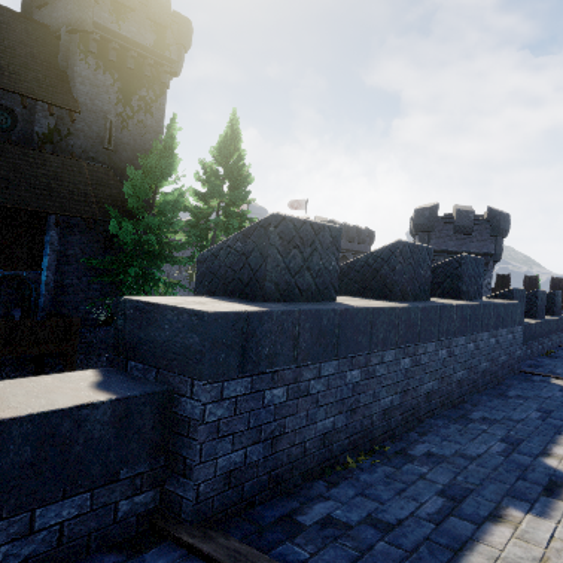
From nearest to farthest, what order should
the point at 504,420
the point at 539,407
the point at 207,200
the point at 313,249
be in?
the point at 313,249
the point at 504,420
the point at 539,407
the point at 207,200

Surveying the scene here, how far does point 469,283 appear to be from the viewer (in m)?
10.0

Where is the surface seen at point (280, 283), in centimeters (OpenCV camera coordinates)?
(1, 1, 533)

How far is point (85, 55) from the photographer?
1088 inches

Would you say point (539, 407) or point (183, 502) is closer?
point (183, 502)

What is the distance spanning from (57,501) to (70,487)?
3.9 inches

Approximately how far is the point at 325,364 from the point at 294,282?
1034mm

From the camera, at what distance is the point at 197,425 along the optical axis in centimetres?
381

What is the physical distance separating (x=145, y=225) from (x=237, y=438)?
20.7 m

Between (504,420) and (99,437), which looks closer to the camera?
(99,437)

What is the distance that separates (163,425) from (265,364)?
0.95 meters

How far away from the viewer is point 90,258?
2381cm

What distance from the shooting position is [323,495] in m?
4.62

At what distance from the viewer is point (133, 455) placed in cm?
377

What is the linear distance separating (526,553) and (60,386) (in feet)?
12.5

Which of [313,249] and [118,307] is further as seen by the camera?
[313,249]

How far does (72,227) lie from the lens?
25060mm

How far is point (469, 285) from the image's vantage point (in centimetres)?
1003

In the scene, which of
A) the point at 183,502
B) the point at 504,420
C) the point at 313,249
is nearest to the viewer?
the point at 183,502

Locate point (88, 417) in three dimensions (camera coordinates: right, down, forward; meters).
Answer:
(-1.29, 0.91, 3.47)

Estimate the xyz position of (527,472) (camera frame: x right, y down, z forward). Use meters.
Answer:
(2.77, 2.13, 5.28)

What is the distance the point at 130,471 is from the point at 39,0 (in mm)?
34268

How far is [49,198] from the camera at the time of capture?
24014 millimetres
